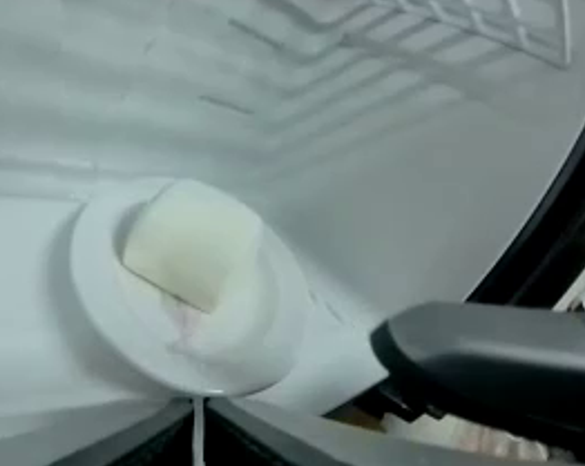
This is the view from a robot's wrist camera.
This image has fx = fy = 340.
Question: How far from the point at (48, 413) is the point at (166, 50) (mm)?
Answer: Around 222 mm.

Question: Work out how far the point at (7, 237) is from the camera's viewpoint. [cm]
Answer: Around 12.4 cm.

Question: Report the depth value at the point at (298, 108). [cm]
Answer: Around 29.8 cm.

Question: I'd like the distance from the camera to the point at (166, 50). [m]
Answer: Around 0.202 m.

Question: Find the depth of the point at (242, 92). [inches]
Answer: Around 10.4 in.

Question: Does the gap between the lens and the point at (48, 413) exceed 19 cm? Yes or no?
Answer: No.

